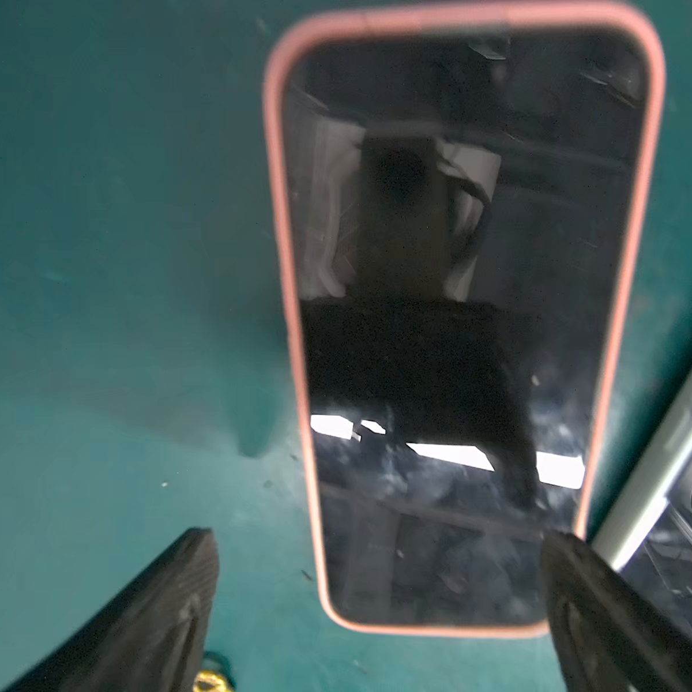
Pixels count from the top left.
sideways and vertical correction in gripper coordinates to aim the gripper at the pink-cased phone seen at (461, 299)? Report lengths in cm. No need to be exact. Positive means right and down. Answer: (+2, -5)
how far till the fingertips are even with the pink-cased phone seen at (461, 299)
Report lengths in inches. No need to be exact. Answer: 1
